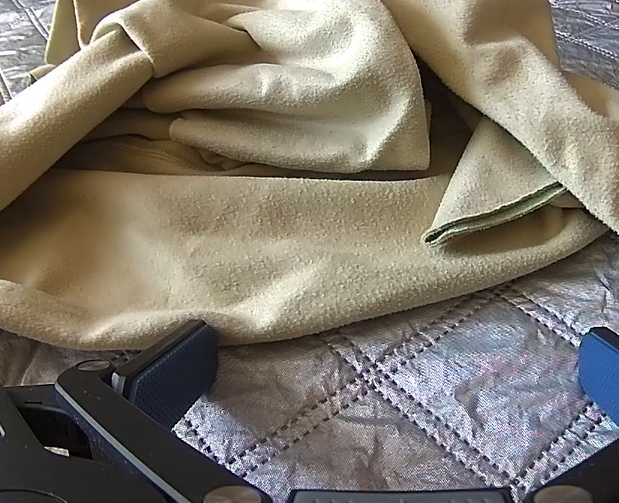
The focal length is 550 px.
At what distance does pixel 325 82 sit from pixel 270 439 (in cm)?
11.5

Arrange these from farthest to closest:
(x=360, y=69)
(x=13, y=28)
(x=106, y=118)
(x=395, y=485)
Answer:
1. (x=13, y=28)
2. (x=106, y=118)
3. (x=360, y=69)
4. (x=395, y=485)

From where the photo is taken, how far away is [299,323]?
0.158 meters

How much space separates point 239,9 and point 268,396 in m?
0.164

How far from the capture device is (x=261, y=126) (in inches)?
7.81

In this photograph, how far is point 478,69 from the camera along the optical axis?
183 millimetres

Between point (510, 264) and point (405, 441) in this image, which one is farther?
point (510, 264)

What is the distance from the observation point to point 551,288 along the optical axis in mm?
165

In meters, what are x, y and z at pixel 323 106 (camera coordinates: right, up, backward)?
(0.004, 0.050, -0.187)

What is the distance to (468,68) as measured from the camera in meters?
0.184

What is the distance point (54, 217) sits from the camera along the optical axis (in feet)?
0.641

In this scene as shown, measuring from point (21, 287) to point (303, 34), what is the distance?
0.135m

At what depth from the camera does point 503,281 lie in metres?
0.164

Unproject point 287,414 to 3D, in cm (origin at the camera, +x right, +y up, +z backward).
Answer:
(-0.7, -4.3, -14.5)

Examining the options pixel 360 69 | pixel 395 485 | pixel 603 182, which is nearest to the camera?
pixel 395 485

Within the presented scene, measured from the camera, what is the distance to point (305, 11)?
20.6cm

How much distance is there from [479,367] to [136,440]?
4.05 inches

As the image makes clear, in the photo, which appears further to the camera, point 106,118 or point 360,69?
point 106,118

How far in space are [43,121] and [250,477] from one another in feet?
0.459

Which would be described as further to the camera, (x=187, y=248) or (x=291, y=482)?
(x=187, y=248)

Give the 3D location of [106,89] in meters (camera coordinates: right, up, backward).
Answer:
(-0.077, 0.058, -0.193)

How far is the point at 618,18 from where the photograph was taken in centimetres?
33.2
